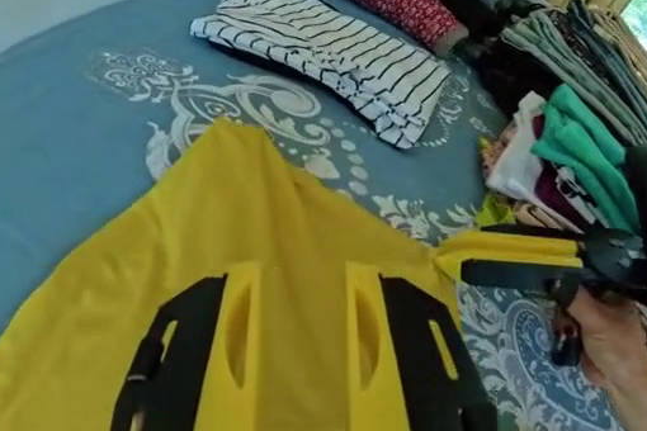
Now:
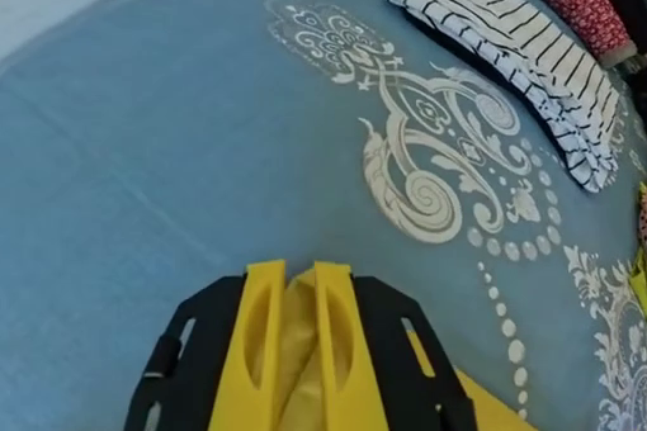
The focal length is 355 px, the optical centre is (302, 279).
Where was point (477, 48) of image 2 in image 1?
[268, 53]
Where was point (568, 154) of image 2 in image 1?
[375, 121]
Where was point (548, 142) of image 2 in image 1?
[354, 117]
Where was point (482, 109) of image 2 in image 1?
[277, 101]
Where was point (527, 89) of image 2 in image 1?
[320, 76]
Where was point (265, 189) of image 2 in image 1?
[60, 183]
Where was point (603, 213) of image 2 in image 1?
[427, 167]
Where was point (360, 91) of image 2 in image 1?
[153, 104]
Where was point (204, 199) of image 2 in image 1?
[15, 196]
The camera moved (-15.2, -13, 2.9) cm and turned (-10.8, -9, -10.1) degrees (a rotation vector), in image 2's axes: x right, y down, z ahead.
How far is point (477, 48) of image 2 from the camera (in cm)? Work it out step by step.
Same point in image 1: (268, 53)
Lens distortion: too large to triangulate
Depth: about 40.3 cm
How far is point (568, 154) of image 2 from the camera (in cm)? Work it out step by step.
Same point in image 1: (375, 121)
Lens distortion: too large to triangulate
Depth: about 43.0 cm
